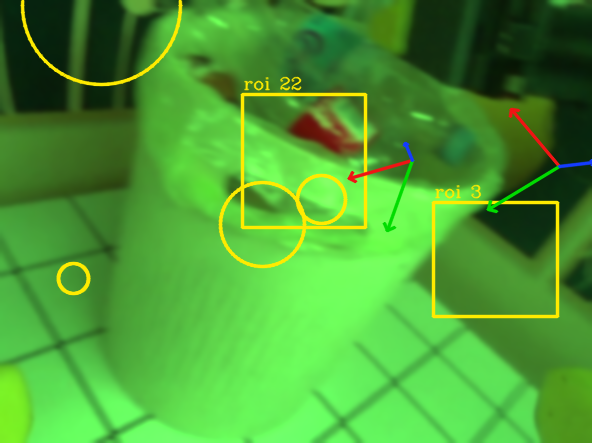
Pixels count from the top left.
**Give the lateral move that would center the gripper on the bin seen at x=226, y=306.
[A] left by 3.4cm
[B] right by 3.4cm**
A

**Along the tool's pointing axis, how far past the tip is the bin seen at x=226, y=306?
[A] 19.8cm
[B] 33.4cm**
A

